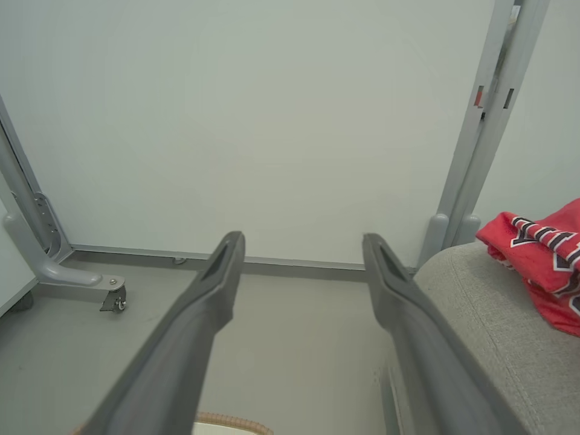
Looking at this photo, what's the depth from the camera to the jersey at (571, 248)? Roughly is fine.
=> ~23 centimetres
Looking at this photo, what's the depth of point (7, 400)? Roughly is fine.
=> ~49 centimetres
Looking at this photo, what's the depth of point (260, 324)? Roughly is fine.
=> ~63 centimetres
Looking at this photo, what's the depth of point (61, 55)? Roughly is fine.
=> ~51 centimetres
